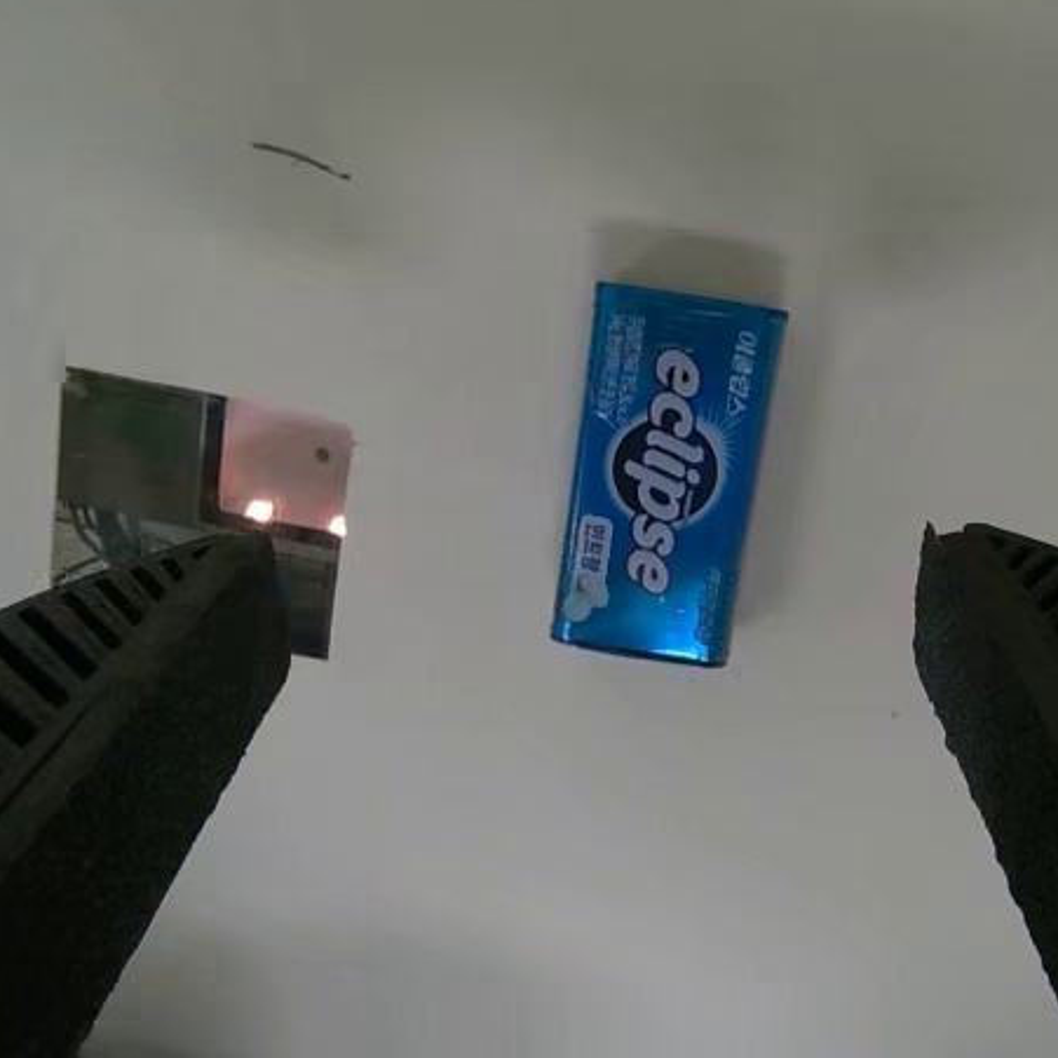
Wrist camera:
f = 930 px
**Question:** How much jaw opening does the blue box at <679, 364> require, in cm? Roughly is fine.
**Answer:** roughly 4 cm

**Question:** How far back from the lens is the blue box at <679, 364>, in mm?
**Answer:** roughly 190 mm

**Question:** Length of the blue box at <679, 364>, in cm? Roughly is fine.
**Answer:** roughly 8 cm

